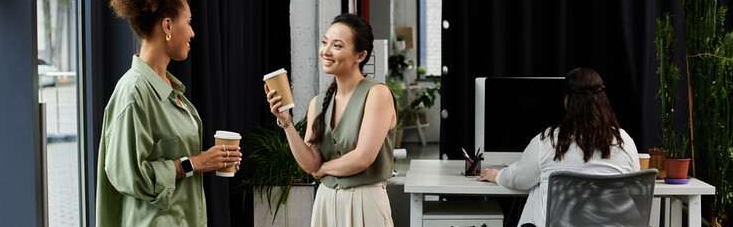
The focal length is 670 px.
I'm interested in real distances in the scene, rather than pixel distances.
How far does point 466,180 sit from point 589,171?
67 cm

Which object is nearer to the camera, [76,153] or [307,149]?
[307,149]

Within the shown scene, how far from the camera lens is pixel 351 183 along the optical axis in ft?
6.26

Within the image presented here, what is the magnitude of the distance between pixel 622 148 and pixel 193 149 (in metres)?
1.69

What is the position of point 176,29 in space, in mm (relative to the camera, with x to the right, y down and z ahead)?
(-456, -202, 1608)

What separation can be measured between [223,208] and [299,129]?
2.13 ft

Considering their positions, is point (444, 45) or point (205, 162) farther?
point (444, 45)

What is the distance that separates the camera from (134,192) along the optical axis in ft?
4.84

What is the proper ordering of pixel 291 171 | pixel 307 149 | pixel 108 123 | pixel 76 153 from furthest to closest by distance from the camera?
1. pixel 291 171
2. pixel 76 153
3. pixel 307 149
4. pixel 108 123

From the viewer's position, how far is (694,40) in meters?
3.29

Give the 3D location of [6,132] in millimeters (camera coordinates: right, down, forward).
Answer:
(-1038, 55, 1935)

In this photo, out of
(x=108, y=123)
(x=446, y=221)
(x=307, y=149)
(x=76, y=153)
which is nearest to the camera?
(x=108, y=123)

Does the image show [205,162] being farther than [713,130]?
No

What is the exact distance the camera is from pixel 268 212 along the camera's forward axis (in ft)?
11.5

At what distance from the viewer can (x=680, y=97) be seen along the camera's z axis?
392 cm

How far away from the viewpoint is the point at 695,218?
2938 mm

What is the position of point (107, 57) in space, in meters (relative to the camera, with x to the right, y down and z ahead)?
(-0.93, -0.20, 2.40)

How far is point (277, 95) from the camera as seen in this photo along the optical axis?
5.75ft

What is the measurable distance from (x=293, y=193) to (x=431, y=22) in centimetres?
611

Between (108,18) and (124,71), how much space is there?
194mm

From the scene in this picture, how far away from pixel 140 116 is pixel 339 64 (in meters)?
0.62

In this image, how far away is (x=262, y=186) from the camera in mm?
3463

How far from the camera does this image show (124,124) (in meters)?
1.45
